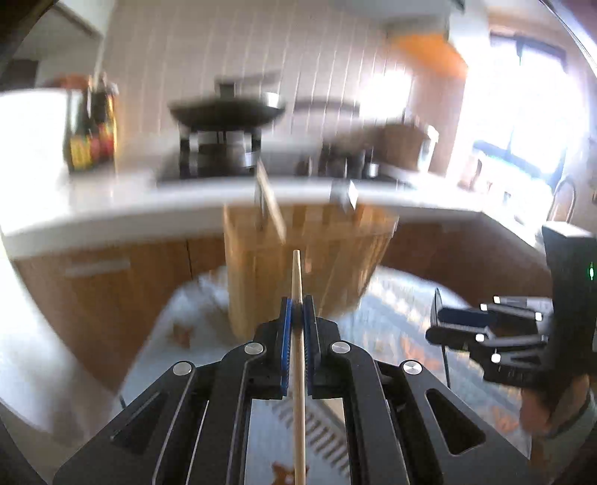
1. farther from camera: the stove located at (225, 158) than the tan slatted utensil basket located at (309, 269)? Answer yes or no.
yes
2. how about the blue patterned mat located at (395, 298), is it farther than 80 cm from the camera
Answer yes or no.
no
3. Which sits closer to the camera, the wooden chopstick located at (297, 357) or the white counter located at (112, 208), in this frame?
the wooden chopstick
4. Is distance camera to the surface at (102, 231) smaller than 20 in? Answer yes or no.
yes
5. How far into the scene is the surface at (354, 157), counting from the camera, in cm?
roughly 69.0 cm
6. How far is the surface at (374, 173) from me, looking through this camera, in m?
roughly 0.687 m
